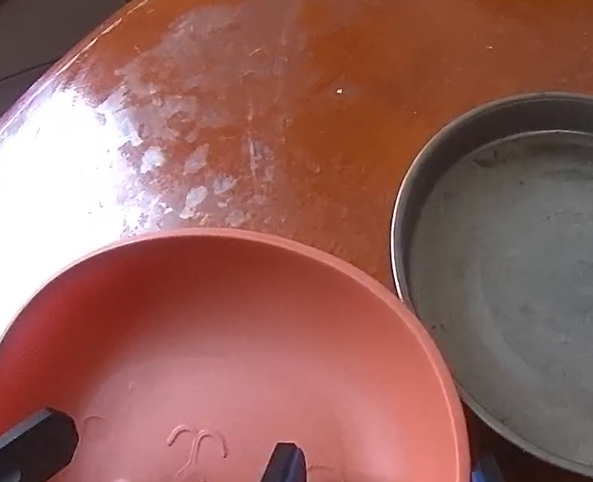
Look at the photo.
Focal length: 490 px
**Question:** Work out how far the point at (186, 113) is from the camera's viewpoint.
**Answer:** 23.1 cm from the camera.

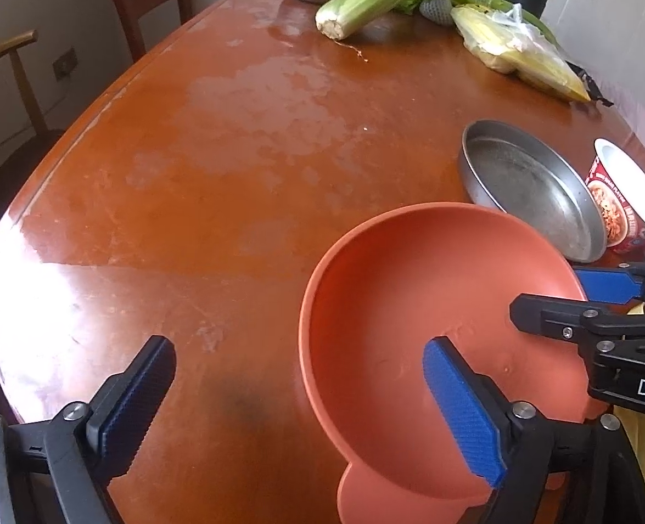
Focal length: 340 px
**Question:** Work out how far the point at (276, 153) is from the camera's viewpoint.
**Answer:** 20.2 cm from the camera.

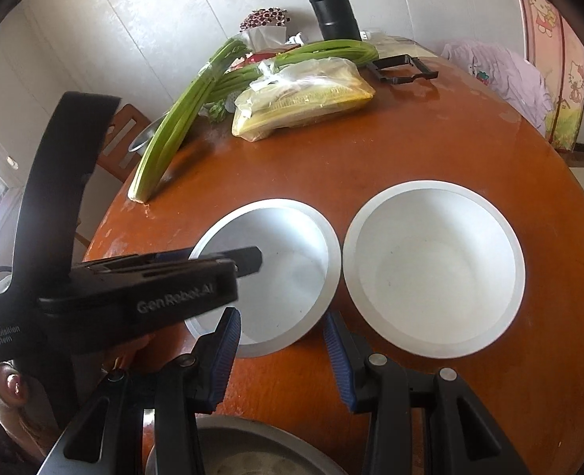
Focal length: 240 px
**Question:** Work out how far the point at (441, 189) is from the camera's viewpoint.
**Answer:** 13.3 cm from the camera.

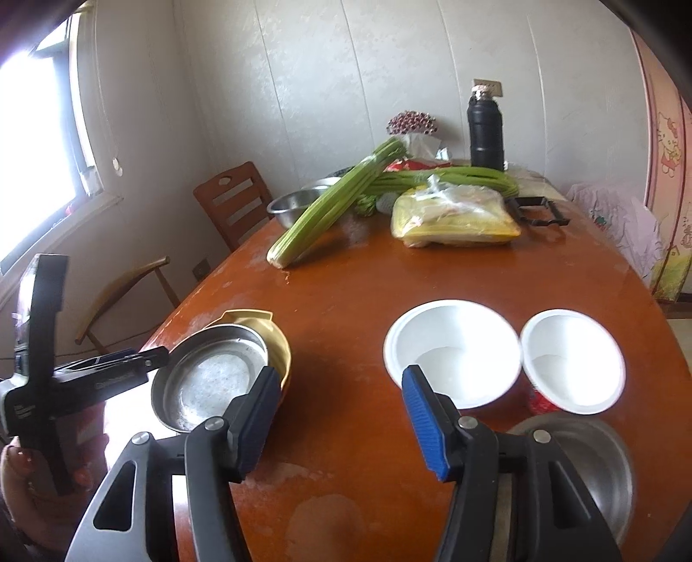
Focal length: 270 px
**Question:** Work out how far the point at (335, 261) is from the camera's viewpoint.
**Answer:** 43.5 cm from the camera.

